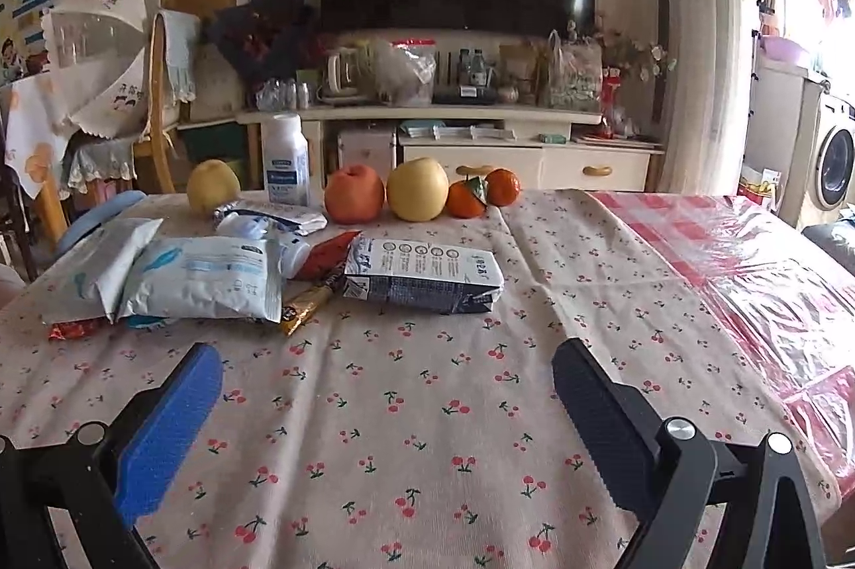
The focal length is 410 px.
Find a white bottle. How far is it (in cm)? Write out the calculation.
Pixel: (285, 158)
Endpoints: (263, 161), (308, 158)
Span in the image = √((308 − 263)² + (161 − 158)²) = 45 px
Actual span ≈ 5.8 cm
Distance = focal length × actual span / span in the image = 410 × 5.8 / 45 = 52.8 cm
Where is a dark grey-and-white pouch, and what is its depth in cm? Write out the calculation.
Pixel: (421, 277)
Endpoints: (342, 266), (503, 286)
Span in the image = √((503 − 342)² + (286 − 266)²) = 162 px
Actual span ≈ 13.0 cm
Distance = focal length × actual span / span in the image = 410 × 13.0 / 162 = 32.9 cm
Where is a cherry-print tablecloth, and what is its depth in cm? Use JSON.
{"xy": [388, 456], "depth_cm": 20.4}
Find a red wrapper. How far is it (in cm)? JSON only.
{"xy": [73, 328], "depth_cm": 27.3}
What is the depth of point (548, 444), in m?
0.203
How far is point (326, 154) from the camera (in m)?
1.558
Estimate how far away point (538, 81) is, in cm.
153.3
